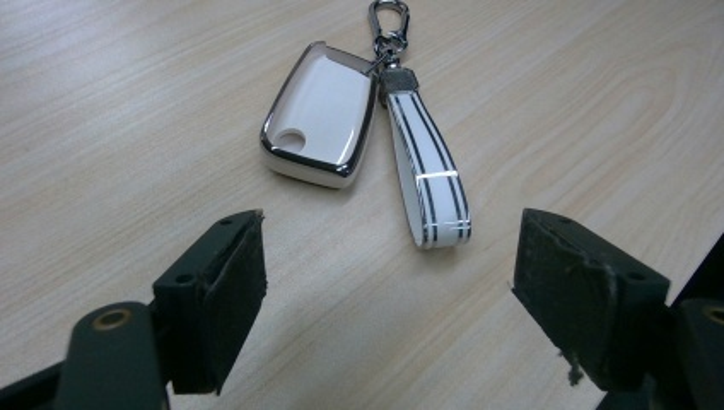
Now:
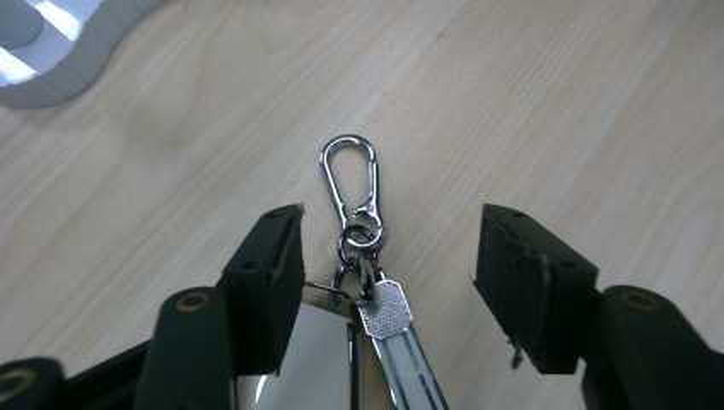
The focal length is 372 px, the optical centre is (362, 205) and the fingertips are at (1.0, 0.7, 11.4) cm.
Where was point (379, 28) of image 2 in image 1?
out of view
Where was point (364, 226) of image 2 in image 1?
[394, 42]
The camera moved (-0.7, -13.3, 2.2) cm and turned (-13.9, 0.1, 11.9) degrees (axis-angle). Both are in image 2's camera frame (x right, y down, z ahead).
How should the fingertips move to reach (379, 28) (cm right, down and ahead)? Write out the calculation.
Match in image 1: out of view, so can't triangulate
Depth ≈ 16.3 cm
Right of the camera = (x - centre x) · depth / focal length = (379 - 362) · 16.3 / 372 = 0.7 cm
Down from the camera = (y - centre y) · depth / focal length = (28 - 205) · 16.3 / 372 = -7.8 cm
Offset = (right, down, depth) - fingertips = (0.7, -7.8, 16.3) - (1.0, 0.7, 11.4) = (-0.3, -8.5, 4.9) cm
Between the fingers? no
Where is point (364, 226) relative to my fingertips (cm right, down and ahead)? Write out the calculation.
Match in image 1: (394, 42)
Lens distortion: small
With the camera's turn undone = (394, 42) rotated by (13.9, -0.1, -11.9) degrees = (348, -84)
Disparity in y = -84 - 226 = -310 px
Pixels from centre = -84 - 205 = -289 px
Depth = (focal length · move down - pixels from centre · move ahead) / disparity = (372 · (-13.3) - (-289) · 2.2) / (-310) = (-4947.6 - (-635.8)) / (-310) = -4311.8 / (-310) = 13.9 cm
Right of the camera = (x - centre x) · depth / focal length = (364 - 362) · 13.9 / 372 = 0.1 cm
Down from the camera = (y - centre y) · depth / focal length = (226 - 205) · 13.9 / 372 = 0.8 cm
Offset = (right, down, depth) - fingertips = (0.1, 0.8, 13.9) - (1.0, 0.7, 11.4) = (-0.9, 0.1, 2.5) cm
Between the fingers? no
